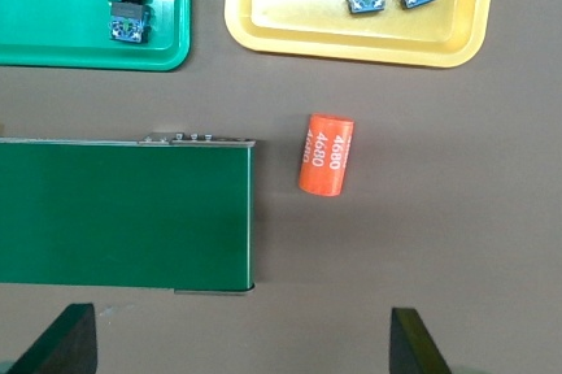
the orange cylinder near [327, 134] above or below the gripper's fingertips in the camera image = above
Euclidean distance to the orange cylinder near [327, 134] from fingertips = 36.5 centimetres
